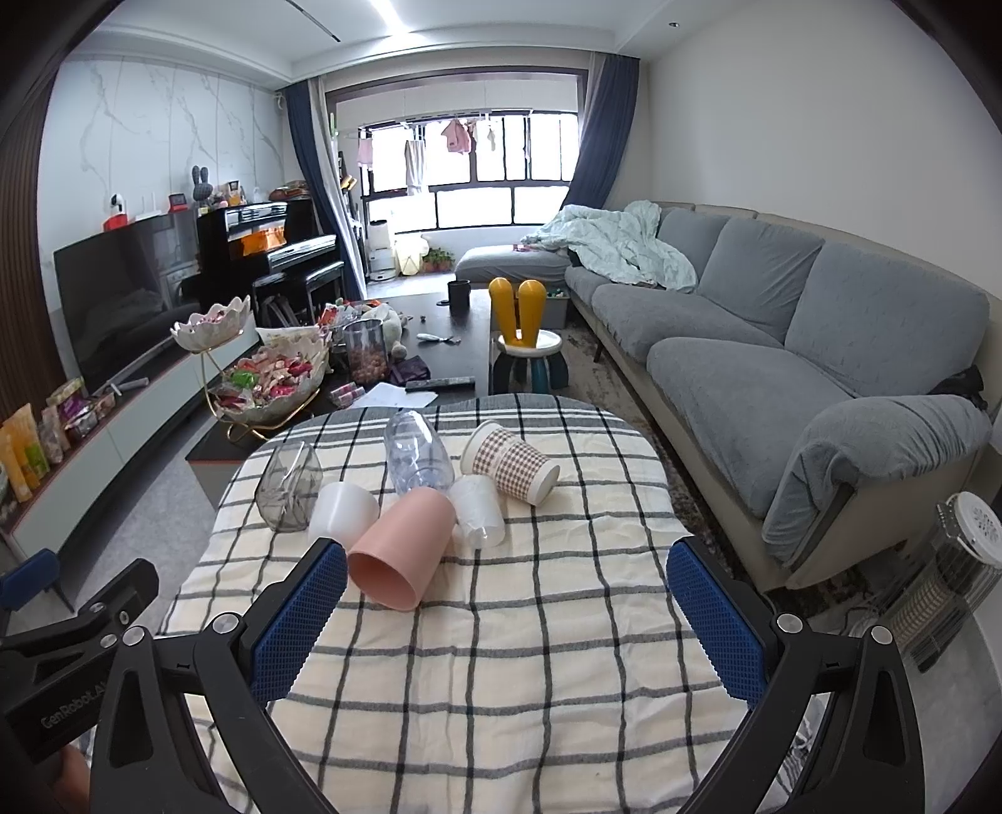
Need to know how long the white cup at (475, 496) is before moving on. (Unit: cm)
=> 7.4 centimetres.
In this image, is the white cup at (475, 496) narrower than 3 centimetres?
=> No.
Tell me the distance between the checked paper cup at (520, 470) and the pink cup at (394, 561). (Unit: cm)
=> 16.5 centimetres.
